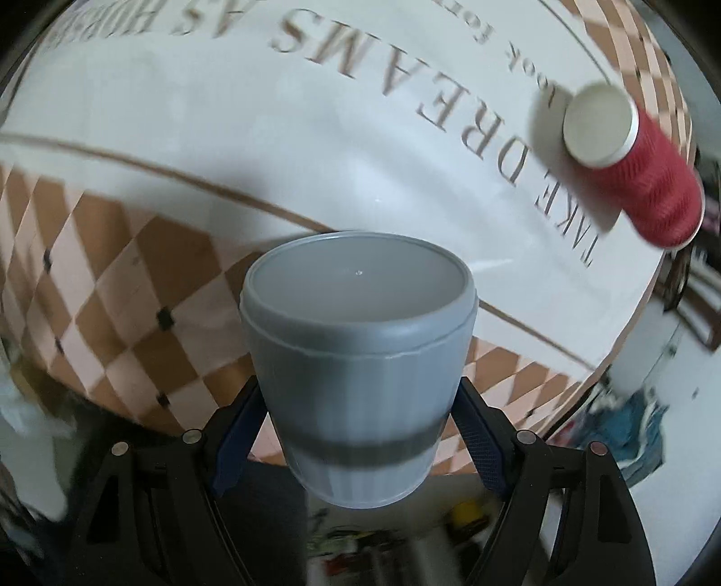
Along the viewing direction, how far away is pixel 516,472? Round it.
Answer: around 0.06 m
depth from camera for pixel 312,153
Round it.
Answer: around 0.10 m
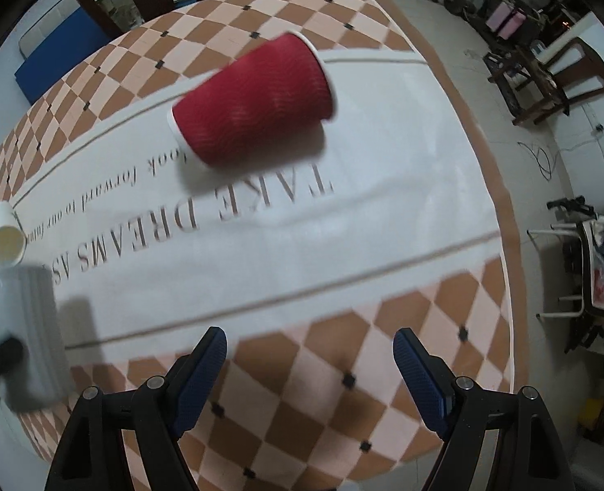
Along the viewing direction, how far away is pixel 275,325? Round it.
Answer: around 0.19 m
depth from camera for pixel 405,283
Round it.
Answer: around 0.20 m
